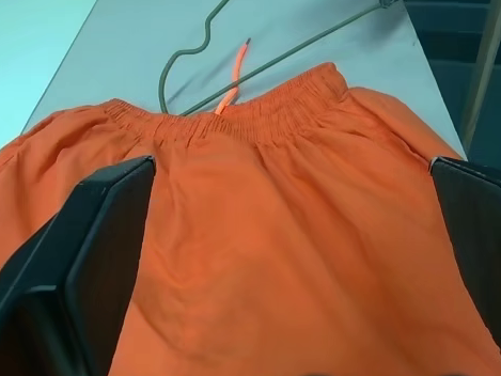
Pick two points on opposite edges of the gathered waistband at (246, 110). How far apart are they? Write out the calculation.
True size ≈ 16.5 cm
Edge pixels: (132, 130), (345, 93)
Apparent size = √((345 − 132)² + (130 − 93)²) = 216 px
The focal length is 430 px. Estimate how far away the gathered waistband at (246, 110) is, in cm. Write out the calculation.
Distance from the camera = focal length × true size / apparent size = 430 × 16.5 / 216 = 32.8 cm
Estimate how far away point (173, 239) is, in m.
0.263
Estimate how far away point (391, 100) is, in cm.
29.2
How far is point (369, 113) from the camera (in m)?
0.292
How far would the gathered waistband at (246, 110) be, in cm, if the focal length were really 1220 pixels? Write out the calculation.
Distance from the camera = focal length × true size / apparent size = 1220 × 16.5 / 216 = 93.2 cm
